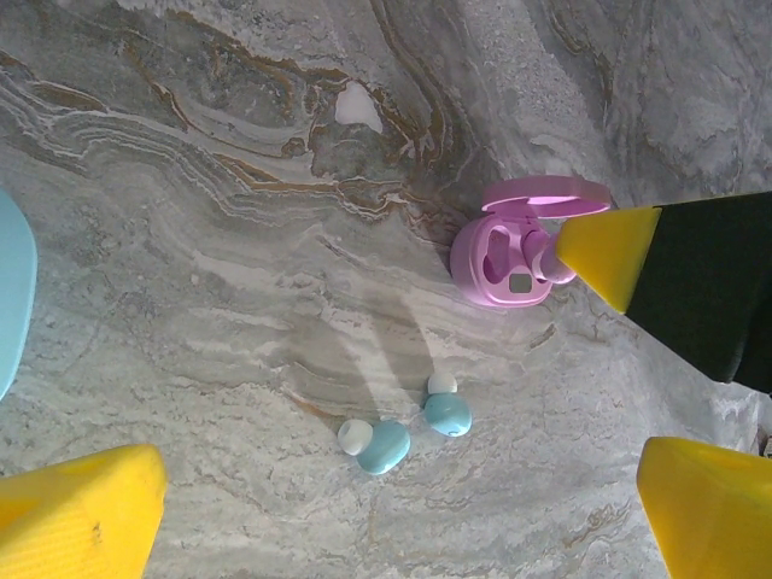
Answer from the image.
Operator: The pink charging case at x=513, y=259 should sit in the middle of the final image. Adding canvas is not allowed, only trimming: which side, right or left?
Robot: left
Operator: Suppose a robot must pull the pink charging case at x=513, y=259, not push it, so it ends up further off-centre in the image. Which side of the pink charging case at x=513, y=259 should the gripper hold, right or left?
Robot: right
